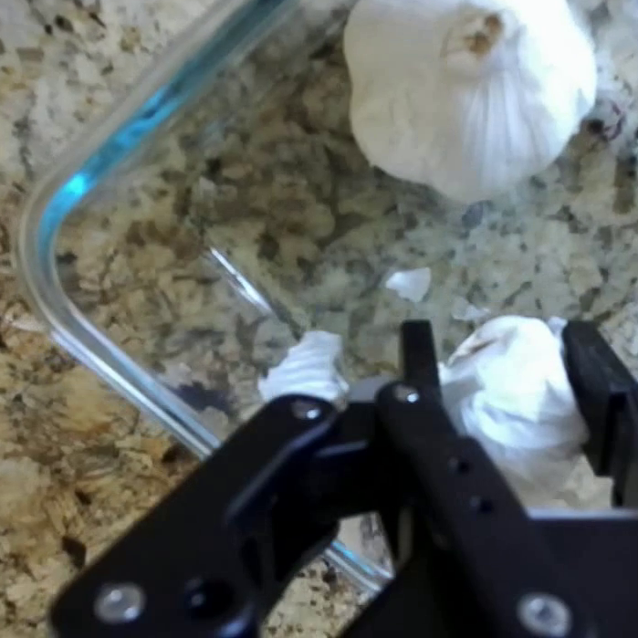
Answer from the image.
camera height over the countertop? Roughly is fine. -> Approx. 20 centimeters
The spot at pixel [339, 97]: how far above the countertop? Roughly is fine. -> Approx. 0 centimeters
